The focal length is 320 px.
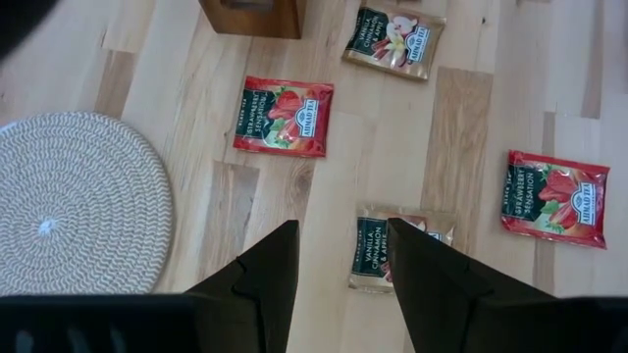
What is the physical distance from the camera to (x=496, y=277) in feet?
0.22

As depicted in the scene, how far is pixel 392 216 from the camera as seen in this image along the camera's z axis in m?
0.25

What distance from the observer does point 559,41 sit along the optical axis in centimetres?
26.8

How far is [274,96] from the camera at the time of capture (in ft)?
0.88

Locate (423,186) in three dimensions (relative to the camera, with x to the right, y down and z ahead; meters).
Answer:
(0.085, 0.006, 0.252)

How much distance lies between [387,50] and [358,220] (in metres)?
0.15

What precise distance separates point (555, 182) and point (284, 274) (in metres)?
0.26

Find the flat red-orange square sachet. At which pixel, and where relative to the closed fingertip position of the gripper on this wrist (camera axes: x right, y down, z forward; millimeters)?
(283, 118), offset (-37, -70, 153)

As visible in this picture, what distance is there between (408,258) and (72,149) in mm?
292

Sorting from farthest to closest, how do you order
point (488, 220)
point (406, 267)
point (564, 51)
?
point (564, 51), point (488, 220), point (406, 267)

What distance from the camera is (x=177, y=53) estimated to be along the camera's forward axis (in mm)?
283

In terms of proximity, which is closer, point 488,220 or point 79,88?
point 488,220

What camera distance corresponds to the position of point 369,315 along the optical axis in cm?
23.7

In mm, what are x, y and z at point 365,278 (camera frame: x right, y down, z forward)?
(38, 75, 241)

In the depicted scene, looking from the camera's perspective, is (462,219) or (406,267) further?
(462,219)

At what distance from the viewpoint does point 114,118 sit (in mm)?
274

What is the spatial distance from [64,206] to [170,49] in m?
0.16

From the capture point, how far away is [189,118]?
27.1 cm

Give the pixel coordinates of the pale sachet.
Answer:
(382, 257)
